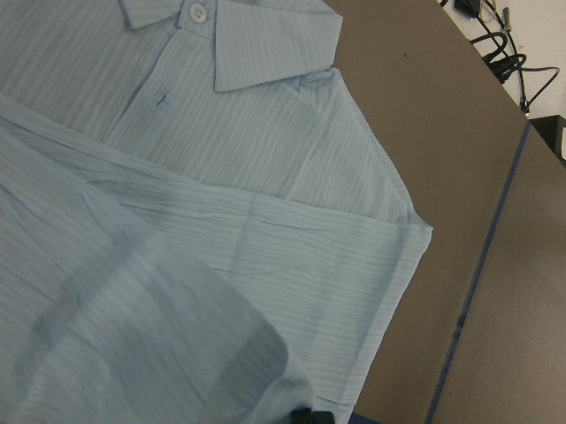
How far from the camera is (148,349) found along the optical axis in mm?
227

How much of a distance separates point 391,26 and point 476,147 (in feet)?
0.558

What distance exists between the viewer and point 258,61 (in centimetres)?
30.0

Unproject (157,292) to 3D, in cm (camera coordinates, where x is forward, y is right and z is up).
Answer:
(23.5, -7.2, -4.5)

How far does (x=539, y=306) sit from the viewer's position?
1.759 feet

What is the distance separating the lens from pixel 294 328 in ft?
1.055

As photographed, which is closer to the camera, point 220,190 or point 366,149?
point 220,190

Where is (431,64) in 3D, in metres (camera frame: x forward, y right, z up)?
(0.412, 0.148, 0.150)

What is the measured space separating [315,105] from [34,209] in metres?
0.210

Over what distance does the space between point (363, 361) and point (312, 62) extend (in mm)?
250

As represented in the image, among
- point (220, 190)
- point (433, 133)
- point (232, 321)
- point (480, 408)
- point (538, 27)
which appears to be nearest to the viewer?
point (232, 321)

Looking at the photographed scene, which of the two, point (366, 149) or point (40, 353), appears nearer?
point (40, 353)

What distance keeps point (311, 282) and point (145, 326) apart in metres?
0.142

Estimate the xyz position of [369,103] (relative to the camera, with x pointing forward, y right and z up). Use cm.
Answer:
(36.8, 7.7, 9.9)

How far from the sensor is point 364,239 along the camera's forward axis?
1.188 feet

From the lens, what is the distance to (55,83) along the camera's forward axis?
23.2 centimetres

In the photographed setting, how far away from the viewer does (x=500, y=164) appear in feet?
1.581

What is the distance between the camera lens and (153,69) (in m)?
0.262

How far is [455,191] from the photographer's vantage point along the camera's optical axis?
0.437 meters

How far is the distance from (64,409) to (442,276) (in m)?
0.352

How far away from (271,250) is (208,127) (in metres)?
0.101

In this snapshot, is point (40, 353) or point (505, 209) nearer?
point (40, 353)

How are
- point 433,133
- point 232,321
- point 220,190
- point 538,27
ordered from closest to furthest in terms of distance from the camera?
point 232,321
point 220,190
point 433,133
point 538,27
